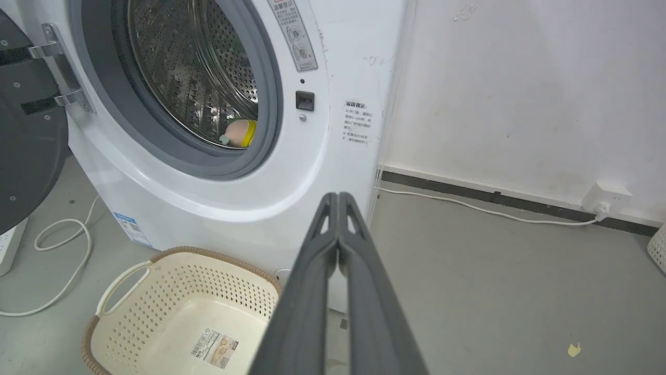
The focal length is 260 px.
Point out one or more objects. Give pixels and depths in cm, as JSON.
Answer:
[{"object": "socket", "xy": [606, 196], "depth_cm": 73.7}, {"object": "cream basket", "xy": [156, 291], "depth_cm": 51.0}]

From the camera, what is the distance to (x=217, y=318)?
0.550 m

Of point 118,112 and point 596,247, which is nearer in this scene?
point 118,112

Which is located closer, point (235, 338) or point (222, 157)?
point (222, 157)

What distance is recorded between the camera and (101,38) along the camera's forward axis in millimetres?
372

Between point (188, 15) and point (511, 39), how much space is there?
0.751 meters

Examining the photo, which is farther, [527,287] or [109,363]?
[527,287]

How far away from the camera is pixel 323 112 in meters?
0.303

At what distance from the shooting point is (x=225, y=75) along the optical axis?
628mm

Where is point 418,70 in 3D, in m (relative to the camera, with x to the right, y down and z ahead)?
(0.244, -0.322, 0.717)

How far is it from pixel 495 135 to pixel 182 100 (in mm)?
838

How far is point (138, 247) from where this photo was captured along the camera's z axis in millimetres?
689

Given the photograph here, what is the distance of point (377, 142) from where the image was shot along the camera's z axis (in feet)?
0.941

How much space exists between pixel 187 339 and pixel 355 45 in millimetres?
622

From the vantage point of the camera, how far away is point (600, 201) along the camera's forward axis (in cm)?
75.0

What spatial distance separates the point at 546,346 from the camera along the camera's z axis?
1.750ft

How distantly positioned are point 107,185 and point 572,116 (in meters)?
1.154

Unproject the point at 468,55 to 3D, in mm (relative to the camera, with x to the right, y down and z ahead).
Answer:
(359, -338, 662)
